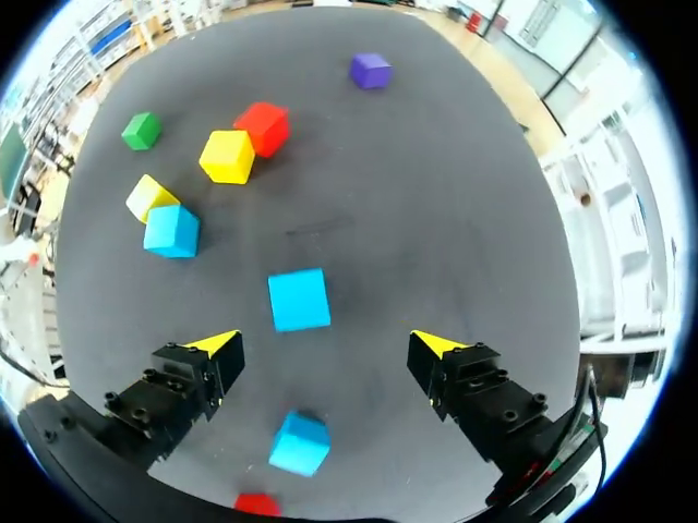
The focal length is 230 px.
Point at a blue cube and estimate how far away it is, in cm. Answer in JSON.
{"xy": [297, 293], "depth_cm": 12.0}
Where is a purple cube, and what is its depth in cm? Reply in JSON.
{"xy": [372, 73], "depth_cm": 17.4}
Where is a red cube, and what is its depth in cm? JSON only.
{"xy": [265, 120], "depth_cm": 14.3}
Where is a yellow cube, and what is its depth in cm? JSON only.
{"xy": [226, 158], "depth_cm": 13.5}
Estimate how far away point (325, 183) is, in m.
0.17
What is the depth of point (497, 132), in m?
0.20
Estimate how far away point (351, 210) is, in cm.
16.3
